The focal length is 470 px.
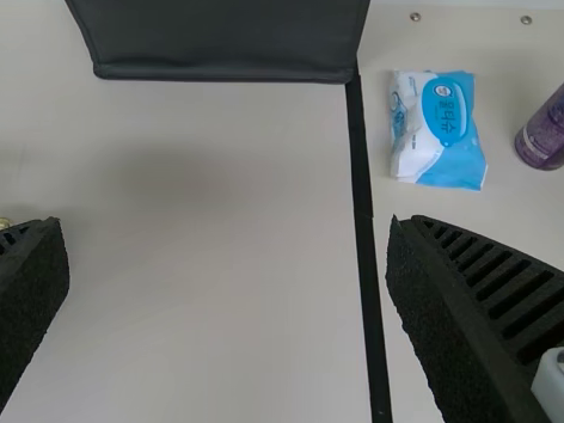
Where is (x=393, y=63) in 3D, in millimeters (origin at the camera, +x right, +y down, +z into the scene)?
(133, -176, 560)

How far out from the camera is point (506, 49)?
0.579 meters

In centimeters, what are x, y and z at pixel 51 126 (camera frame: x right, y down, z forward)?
(-25.3, -9.4, 50.1)

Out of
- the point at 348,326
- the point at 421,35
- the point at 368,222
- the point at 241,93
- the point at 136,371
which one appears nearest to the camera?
the point at 136,371

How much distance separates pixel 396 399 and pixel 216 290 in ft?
0.602

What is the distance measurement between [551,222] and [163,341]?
0.401 meters

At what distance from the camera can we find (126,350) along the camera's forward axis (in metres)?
0.412

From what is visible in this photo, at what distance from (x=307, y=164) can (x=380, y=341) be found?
0.191m

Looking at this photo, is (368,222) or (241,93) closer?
(368,222)

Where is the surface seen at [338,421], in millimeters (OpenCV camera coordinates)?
(47, 177, 401)

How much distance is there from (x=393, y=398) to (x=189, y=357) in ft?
0.592

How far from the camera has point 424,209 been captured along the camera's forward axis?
0.486 meters

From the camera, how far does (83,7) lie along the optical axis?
1.463ft

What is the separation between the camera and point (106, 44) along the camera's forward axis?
495mm

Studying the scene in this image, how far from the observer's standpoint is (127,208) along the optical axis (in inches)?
18.38

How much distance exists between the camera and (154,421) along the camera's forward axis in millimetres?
392

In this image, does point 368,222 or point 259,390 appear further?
point 368,222

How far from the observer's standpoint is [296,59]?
0.521 meters

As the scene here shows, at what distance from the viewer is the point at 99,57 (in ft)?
1.682

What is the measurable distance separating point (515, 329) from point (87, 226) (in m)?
0.443

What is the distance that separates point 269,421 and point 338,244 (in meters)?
0.172

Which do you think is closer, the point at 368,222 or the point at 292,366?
the point at 292,366

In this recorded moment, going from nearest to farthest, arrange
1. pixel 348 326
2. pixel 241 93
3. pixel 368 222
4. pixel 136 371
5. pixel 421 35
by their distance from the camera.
1. pixel 136 371
2. pixel 348 326
3. pixel 368 222
4. pixel 241 93
5. pixel 421 35
